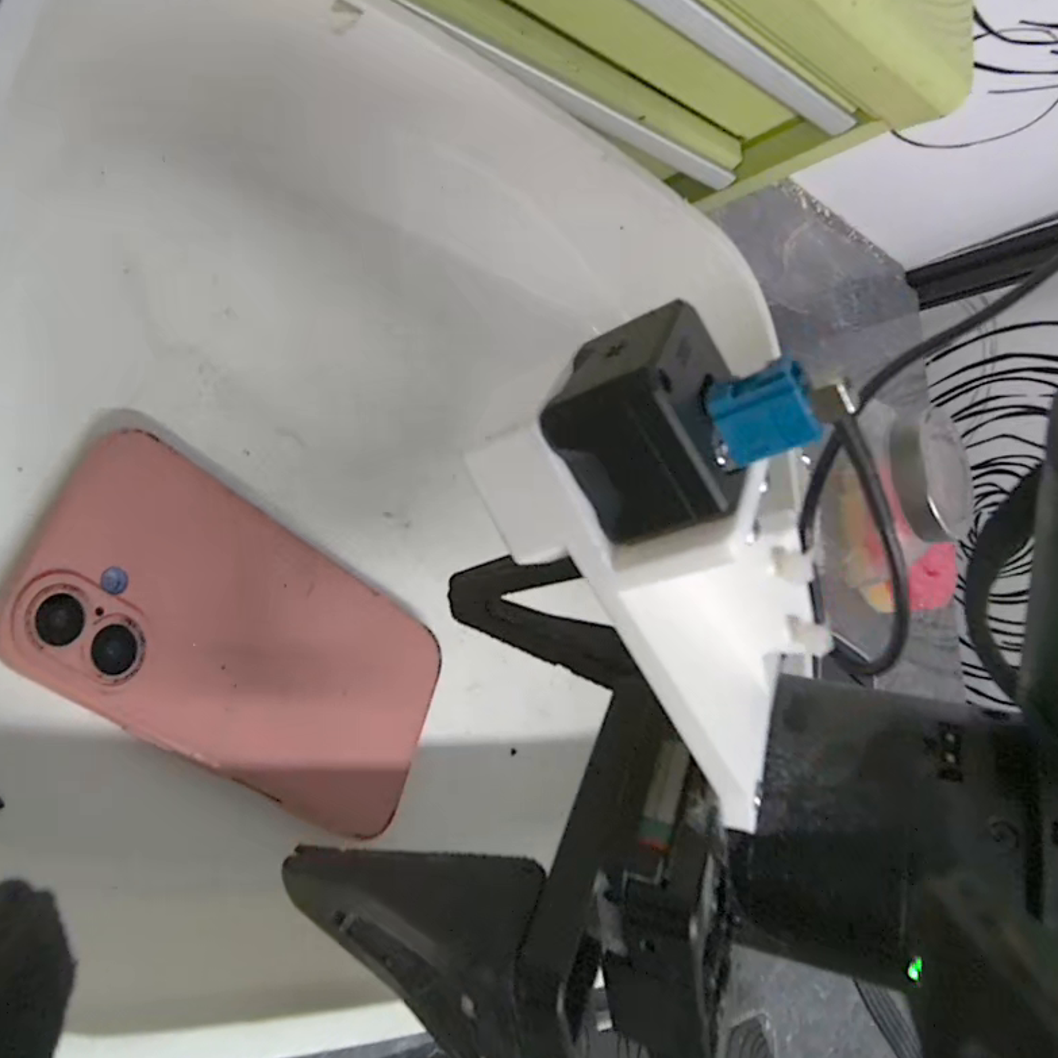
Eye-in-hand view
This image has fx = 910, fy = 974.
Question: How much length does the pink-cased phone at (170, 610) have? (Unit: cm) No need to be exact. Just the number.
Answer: 15

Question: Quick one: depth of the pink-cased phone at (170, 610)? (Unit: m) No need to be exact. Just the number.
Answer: 0.28

